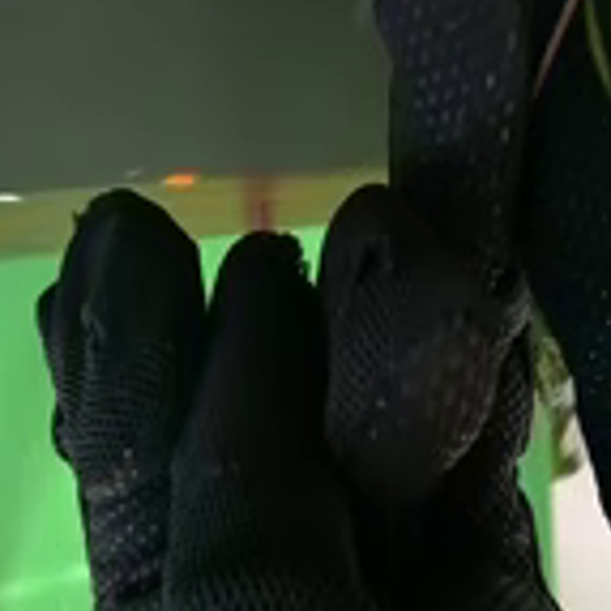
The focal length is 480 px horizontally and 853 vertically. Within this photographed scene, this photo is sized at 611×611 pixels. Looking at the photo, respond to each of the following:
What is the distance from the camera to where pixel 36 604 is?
3.526 ft

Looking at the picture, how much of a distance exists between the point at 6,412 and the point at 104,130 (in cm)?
104.3

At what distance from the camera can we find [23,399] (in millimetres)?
1078

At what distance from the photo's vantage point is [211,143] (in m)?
0.245

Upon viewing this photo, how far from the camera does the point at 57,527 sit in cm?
107.9

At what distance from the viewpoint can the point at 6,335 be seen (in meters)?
1.081

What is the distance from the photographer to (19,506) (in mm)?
1073

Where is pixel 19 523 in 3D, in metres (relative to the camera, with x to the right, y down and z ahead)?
(-0.608, 0.260, 1.073)

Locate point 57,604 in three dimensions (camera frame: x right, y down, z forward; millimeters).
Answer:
(-529, 360, 1080)

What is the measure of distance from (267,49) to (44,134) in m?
0.096

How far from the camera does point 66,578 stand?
108.1 cm

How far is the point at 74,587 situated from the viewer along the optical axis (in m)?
1.084

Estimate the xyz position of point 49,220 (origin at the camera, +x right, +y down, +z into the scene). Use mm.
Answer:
(-152, -29, 294)

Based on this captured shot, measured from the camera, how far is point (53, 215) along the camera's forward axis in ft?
0.953

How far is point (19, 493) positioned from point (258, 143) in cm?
104.1
